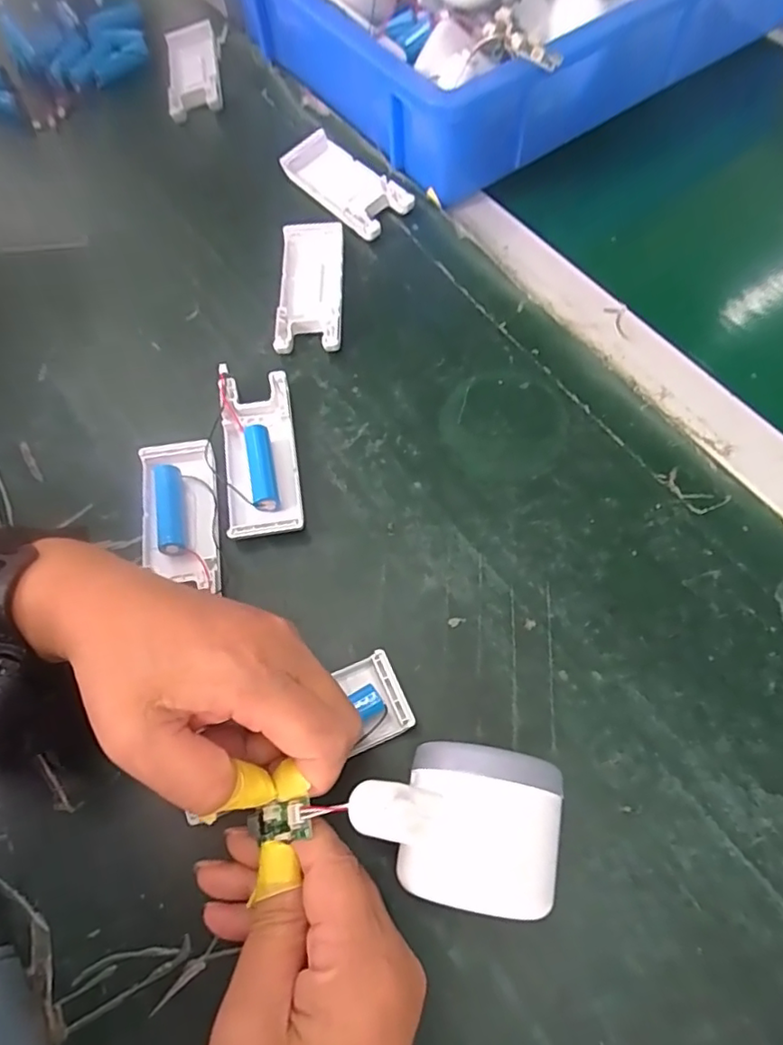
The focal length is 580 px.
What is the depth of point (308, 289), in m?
0.368
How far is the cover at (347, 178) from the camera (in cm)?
40.0
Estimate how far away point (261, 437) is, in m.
0.315
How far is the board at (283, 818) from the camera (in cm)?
22.5
